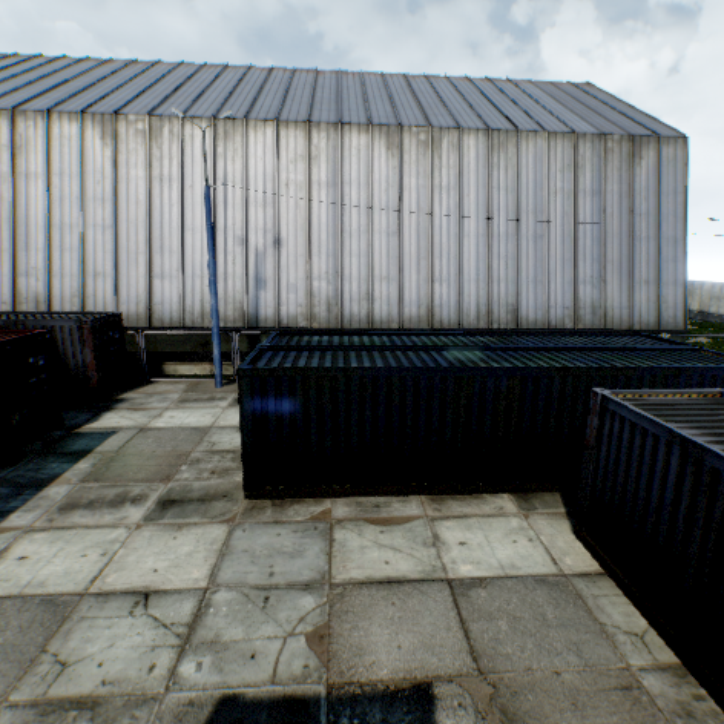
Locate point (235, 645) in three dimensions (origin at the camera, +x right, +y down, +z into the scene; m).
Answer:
(-1.75, 3.96, 6.83)

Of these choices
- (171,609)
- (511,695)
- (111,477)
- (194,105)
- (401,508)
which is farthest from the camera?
(194,105)

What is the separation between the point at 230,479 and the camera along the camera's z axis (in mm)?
11975

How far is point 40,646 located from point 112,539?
8.77 feet

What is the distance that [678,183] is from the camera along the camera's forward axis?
24.2 m

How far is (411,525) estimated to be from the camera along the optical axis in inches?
389

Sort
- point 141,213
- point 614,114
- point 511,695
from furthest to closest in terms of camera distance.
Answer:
point 614,114
point 141,213
point 511,695

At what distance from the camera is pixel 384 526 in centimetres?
982

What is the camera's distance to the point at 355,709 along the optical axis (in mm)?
5800

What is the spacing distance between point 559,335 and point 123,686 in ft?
46.8

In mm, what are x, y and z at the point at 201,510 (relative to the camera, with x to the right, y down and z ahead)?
(-3387, 3162, 10521)

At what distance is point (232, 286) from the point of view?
76.0 feet

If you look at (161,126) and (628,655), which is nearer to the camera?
(628,655)

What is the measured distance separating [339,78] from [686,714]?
33.8 m

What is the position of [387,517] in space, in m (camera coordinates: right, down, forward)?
(0.55, 3.27, 10.18)

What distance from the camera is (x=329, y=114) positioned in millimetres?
24673

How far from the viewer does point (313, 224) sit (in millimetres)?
23375

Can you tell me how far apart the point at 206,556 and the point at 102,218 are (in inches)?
765

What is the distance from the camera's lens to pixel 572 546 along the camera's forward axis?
9.08 metres

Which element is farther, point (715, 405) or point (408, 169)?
point (408, 169)

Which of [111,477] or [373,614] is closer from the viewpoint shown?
[373,614]

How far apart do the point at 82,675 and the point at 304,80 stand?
3220 centimetres

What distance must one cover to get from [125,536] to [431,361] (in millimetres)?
7394
